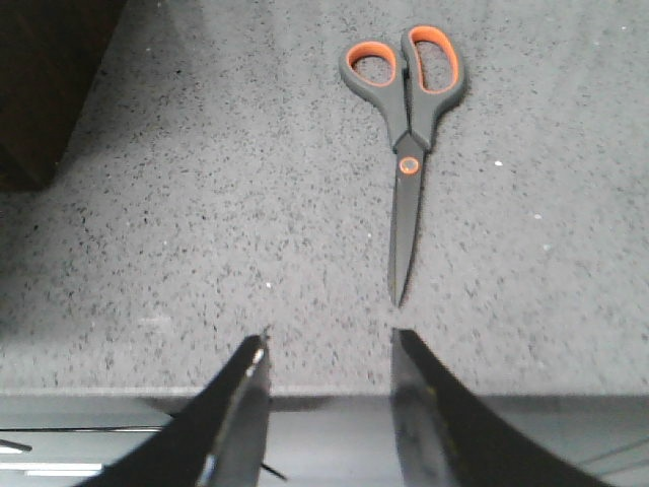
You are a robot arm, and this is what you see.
When you look at this photo, can you tell me which of the two, the spot at [446, 380] or the spot at [63, 295], is positioned farther away from the camera that took it? Return JSON. Answer: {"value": "spot at [63, 295]"}
Estimate, in the real 3D scene, the distance from the scissors seen at [407, 133] to the spot at [333, 437]. (Unit: cm) Return JSON. Answer: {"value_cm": 17.1}
What's farther from the viewpoint: the spot at [294, 102] or the spot at [595, 162]? Return JSON. Answer: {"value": "spot at [294, 102]"}
Is the scissors seen at [407, 133] less than 20 cm from the camera? Return JSON. Answer: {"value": false}
What's the z-distance of the spot at [177, 84] from the camera in cm? Return JSON. Answer: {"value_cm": 33.3}
The spot at [333, 437] and the spot at [351, 38]: which one is nearer to the camera? Return JSON. Answer: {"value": "spot at [333, 437]"}
For the log: distance between the spot at [446, 380] and the spot at [595, 162] in cm? Return JSON. Answer: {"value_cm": 23.2}
